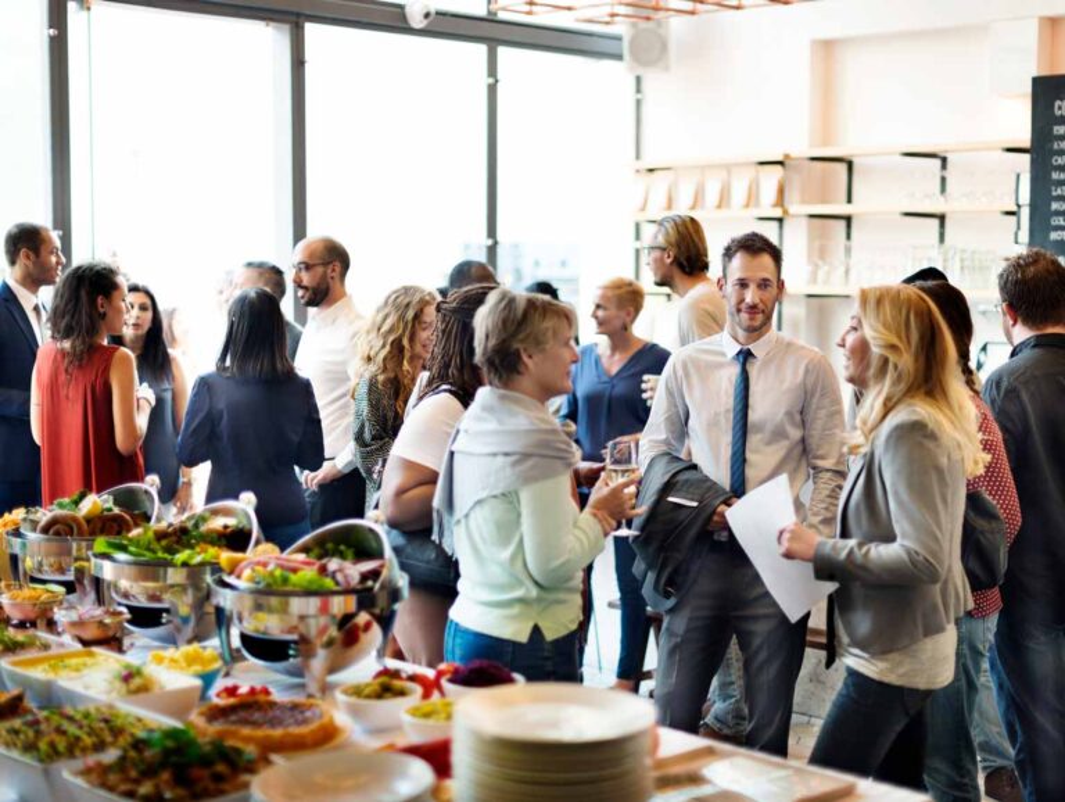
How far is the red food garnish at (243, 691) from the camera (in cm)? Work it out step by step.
Opposite edges: (213, 693), (271, 690)
Actual size ~ 9.6 cm
Size in pixels = sqrt((271 - 213)**2 + (693 - 690)**2) = 58 px
Focal length ~ 1490 px
Distance = focal length * actual size / size in pixels = 1490 * 9.6 / 58 = 246.6 cm
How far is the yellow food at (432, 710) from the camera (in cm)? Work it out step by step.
Opposite edges: (407, 709), (452, 710)
Actual size ~ 7.0 cm
Size in pixels = sqrt((452 - 407)**2 + (710 - 709)**2) = 45 px
Distance = focal length * actual size / size in pixels = 1490 * 7.0 / 45 = 231.8 cm
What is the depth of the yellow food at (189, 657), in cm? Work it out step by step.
Opposite edges: (148, 663), (216, 650)
Actual size ~ 12.4 cm
Size in pixels = sqrt((216 - 148)**2 + (663 - 650)**2) = 69 px
Distance = focal length * actual size / size in pixels = 1490 * 12.4 / 69 = 267.8 cm
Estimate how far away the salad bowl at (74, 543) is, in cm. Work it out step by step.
Opposite edges: (0, 551), (162, 509)
Actual size ~ 36.8 cm
Size in pixels = sqrt((162 - 0)**2 + (551 - 509)**2) = 167 px
Distance = focal length * actual size / size in pixels = 1490 * 36.8 / 167 = 328.3 cm
